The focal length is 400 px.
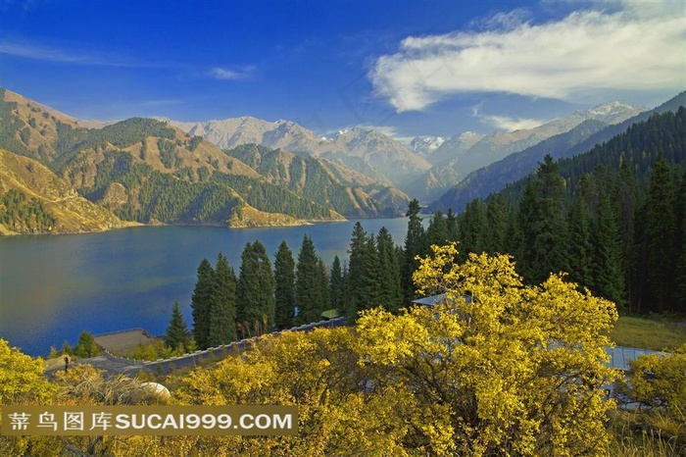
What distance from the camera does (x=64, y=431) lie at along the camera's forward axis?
9.54 m

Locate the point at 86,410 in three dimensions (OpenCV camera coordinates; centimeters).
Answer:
(-591, 419, 930)

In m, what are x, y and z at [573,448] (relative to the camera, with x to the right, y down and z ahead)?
(6.77, 6.45, 11.84)

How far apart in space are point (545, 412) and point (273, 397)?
28.5 feet

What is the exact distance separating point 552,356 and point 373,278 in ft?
135

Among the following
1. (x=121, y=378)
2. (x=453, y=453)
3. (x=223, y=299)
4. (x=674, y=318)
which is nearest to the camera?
(x=453, y=453)

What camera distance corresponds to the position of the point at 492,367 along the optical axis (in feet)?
38.1

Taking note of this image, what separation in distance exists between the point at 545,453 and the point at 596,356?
3111 mm

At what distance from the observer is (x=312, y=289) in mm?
63844

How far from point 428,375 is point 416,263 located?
155ft

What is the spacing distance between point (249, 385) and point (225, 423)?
4.13 m

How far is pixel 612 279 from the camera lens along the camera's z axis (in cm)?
3947

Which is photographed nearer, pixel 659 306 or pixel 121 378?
pixel 121 378

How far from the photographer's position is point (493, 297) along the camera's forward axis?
41.8ft

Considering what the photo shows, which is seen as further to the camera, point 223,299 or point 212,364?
point 223,299

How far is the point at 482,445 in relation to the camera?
1150 cm

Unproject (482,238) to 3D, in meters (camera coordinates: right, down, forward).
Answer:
(18.37, 1.35, 53.12)

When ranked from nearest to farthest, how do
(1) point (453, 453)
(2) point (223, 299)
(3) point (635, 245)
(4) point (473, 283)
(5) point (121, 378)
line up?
1. (1) point (453, 453)
2. (4) point (473, 283)
3. (5) point (121, 378)
4. (3) point (635, 245)
5. (2) point (223, 299)

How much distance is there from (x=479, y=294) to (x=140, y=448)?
11.5 metres

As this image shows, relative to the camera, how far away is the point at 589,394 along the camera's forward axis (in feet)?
39.4

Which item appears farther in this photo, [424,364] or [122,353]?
[122,353]

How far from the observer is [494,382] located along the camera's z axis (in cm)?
1088

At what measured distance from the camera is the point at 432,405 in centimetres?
1241
